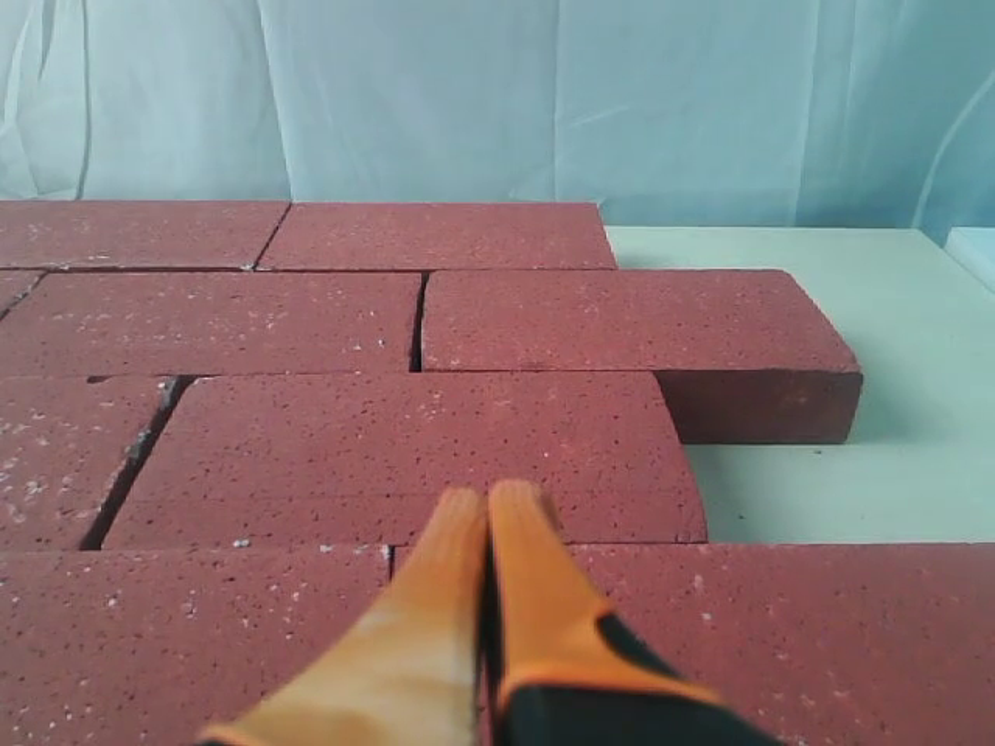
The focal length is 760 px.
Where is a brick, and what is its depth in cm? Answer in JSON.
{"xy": [751, 364], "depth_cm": 41.0}
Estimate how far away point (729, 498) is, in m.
0.40
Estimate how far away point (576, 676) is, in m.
0.07
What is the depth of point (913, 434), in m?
0.44
